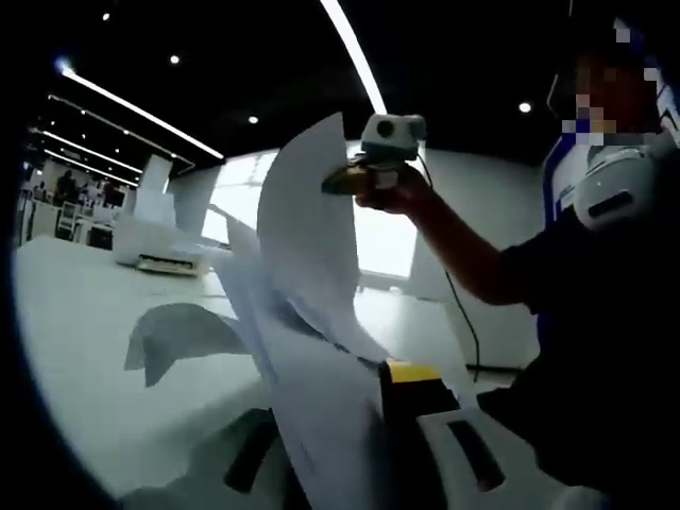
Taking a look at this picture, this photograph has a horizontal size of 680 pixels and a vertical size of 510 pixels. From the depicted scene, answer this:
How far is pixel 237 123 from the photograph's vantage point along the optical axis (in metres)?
2.898

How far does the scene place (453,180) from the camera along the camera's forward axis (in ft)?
7.963

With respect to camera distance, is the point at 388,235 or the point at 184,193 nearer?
the point at 388,235

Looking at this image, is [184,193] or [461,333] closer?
[461,333]

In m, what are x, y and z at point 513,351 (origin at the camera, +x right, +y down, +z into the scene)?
(1.701, 1.052, 1.861)

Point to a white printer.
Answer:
[159,247]

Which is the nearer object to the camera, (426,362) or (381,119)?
(381,119)

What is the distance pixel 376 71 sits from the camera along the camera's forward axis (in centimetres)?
180.2

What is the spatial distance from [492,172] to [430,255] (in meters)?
1.353

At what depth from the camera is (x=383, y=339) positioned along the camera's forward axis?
1.470 ft

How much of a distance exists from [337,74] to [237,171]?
7.335ft

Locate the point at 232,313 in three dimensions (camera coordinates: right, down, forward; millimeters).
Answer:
(-250, 116, 384)

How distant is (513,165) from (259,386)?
320.1cm

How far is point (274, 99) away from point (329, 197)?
10.593ft

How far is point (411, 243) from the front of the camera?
2.453 meters

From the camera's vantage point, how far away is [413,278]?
2.394 m

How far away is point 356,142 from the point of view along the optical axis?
109.99 inches

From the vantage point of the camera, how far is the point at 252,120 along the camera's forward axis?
2.837m
